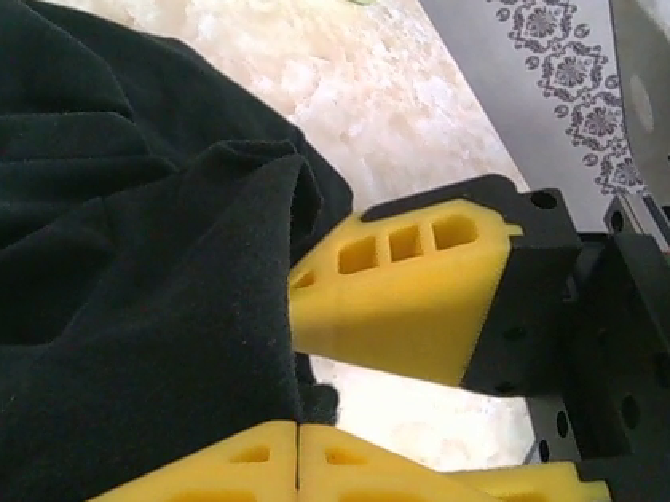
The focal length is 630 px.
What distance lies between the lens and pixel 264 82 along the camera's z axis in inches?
15.84

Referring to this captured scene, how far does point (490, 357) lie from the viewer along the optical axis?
0.565 feet

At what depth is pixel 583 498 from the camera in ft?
0.338

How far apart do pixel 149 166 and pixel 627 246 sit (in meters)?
0.146

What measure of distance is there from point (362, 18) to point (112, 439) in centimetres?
48.0

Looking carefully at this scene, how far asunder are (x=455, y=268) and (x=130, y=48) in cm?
21.6

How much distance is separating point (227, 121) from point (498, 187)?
0.191m

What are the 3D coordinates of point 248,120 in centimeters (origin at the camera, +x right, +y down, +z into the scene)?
(-4.6, -6.9, 32.6)

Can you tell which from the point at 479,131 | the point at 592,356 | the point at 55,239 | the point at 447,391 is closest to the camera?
the point at 592,356

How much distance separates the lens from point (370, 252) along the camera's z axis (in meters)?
0.159

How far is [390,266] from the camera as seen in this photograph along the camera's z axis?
0.150 meters

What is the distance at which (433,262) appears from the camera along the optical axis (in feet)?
0.482

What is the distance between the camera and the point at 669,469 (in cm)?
10.3

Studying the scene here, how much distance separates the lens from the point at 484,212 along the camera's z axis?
151mm

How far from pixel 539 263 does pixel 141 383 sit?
0.300ft

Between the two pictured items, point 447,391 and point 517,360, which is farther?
point 447,391

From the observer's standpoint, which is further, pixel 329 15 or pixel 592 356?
pixel 329 15

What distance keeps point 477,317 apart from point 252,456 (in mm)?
90

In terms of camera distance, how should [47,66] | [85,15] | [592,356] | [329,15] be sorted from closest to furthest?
[592,356]
[47,66]
[85,15]
[329,15]

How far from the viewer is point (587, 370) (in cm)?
15.2

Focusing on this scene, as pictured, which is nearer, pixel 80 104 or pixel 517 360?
pixel 517 360

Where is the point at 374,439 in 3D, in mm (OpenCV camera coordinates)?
(21, 102, 345)

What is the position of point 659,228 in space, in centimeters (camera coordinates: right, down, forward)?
(7.5, -0.5, 15.0)
